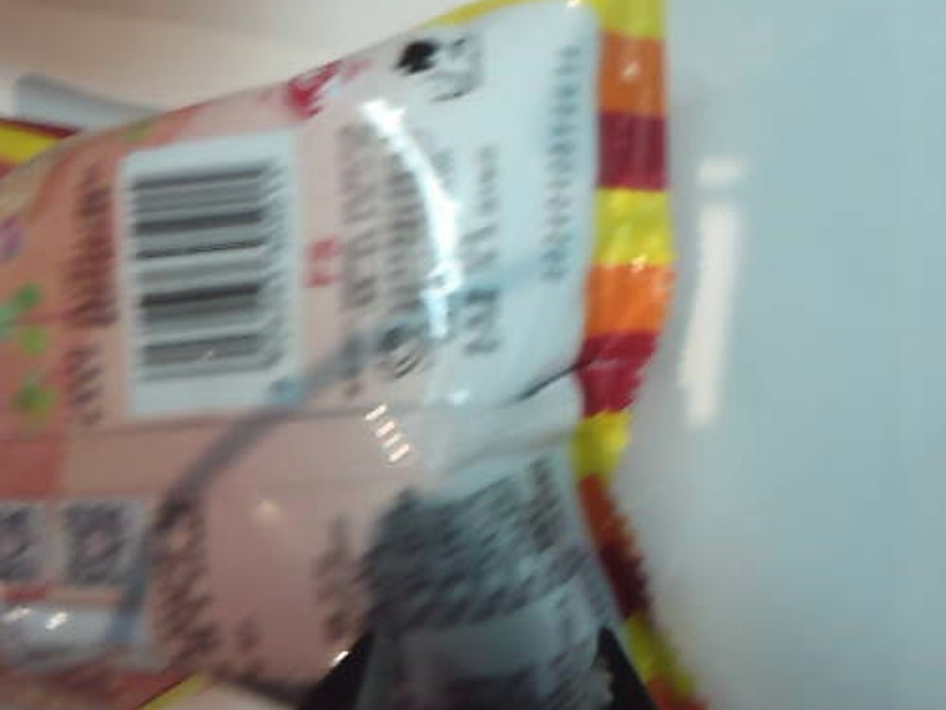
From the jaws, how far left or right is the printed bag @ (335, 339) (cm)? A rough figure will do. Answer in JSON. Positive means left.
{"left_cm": 2}
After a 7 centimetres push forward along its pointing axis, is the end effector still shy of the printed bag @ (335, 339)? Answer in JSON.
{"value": false}
